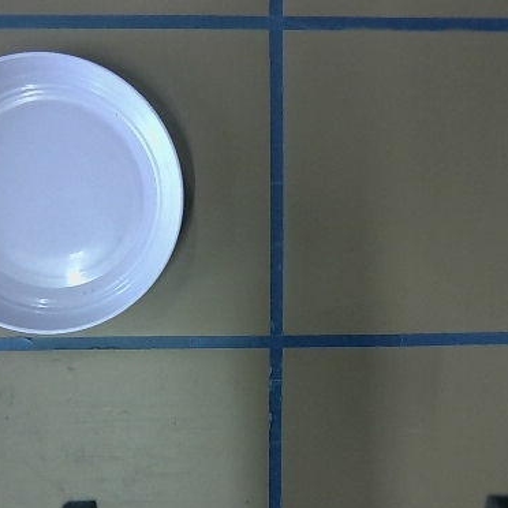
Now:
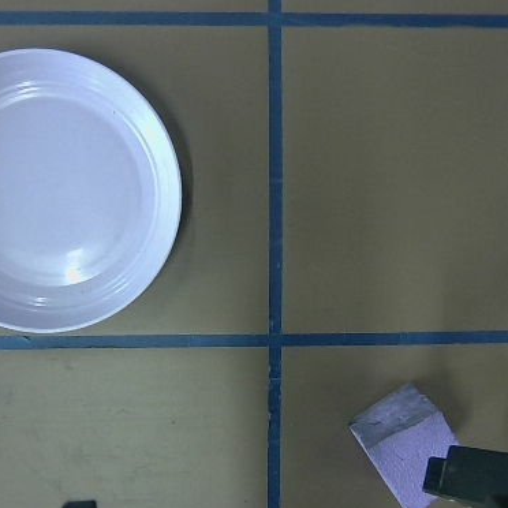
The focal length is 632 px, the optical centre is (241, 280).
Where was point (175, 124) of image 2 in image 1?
[177, 127]
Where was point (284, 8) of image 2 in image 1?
[285, 12]
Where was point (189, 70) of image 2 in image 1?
[190, 73]
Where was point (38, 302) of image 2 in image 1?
[41, 303]
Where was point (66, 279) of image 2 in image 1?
[68, 280]
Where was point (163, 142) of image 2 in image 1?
[164, 144]
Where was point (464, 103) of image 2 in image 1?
[464, 105]
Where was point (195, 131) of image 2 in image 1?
[197, 134]
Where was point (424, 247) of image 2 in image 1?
[424, 249]
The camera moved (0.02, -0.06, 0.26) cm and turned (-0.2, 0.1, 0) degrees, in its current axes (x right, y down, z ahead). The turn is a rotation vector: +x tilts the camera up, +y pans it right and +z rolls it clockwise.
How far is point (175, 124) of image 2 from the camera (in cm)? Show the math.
Same point in image 1: (177, 127)
Lens distortion: small
With the camera's turn undone = (177, 127) rotated by (0.2, -0.1, 0) degrees = (176, 125)
Disparity in x = 176 - 175 = 1 px, too small to triangulate
Depth: about 46.9 cm
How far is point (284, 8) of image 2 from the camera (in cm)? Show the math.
Same point in image 1: (285, 12)
Lens distortion: small
With the camera's turn undone = (285, 12) rotated by (0.2, -0.1, 0) degrees = (284, 9)
Disparity in y = 9 - 8 = 1 px, too small to triangulate
Depth: about 46.3 cm
